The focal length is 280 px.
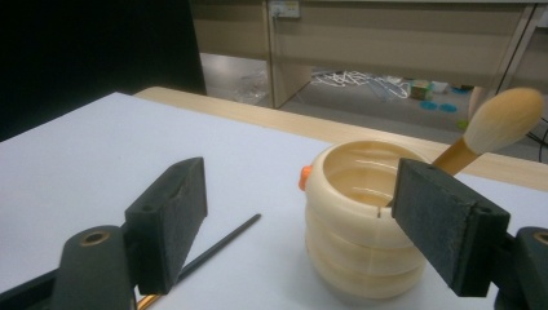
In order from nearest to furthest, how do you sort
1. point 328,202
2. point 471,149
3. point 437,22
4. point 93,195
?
point 471,149, point 328,202, point 93,195, point 437,22

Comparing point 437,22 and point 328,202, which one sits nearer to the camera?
point 328,202

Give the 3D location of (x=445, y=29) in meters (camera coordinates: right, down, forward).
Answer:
(0.812, -0.597, 1.320)

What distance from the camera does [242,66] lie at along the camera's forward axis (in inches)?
106.45

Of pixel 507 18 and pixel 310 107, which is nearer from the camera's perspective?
pixel 507 18

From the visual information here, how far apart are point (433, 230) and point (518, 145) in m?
1.985

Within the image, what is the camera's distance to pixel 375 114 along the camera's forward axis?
189.2 cm

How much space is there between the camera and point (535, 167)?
0.371 meters

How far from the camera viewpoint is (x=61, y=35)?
3.639 feet

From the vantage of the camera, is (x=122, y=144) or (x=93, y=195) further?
(x=122, y=144)

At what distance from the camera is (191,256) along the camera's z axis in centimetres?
27.4

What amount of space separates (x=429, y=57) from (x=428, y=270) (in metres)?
1.473

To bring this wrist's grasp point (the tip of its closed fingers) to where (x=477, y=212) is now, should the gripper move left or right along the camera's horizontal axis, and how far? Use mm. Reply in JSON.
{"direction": "right", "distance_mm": 38}

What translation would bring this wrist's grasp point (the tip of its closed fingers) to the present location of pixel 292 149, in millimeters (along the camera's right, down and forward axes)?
(19, -15, 298)

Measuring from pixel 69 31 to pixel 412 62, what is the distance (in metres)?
1.597

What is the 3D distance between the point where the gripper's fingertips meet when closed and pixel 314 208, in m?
0.105

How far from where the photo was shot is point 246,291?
0.794 ft

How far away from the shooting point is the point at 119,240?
62mm

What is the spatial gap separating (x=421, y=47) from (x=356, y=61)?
33.4cm

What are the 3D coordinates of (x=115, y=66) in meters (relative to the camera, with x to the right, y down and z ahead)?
(-0.751, -0.421, 1.326)

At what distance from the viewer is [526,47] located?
1.191m

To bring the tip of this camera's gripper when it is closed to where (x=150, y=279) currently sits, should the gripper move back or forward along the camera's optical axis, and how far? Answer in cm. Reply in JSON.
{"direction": "back", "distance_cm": 4.3}

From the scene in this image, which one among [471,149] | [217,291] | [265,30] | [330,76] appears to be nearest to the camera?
[471,149]

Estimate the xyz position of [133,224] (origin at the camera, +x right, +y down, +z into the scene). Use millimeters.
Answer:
(-33, 16, 65)

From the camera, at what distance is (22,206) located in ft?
1.139

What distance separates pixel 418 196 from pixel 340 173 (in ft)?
0.546

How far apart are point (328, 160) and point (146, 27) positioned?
149.7 cm
